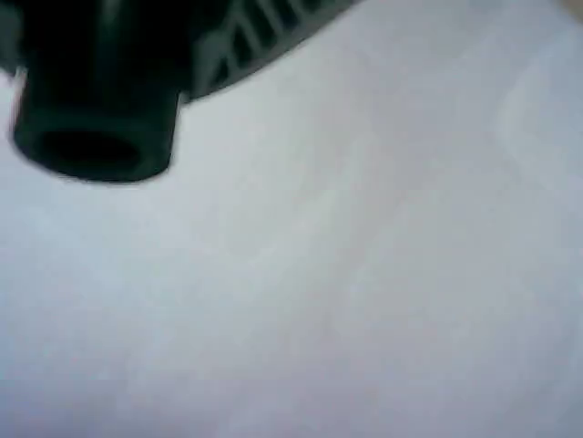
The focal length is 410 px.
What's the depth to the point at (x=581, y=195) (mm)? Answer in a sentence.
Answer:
The point at (x=581, y=195) sits 216 mm from the camera.
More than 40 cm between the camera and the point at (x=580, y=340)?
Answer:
no
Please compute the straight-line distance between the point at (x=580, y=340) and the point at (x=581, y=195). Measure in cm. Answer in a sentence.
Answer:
From the point at (x=580, y=340) to the point at (x=581, y=195) it is 9.2 cm.
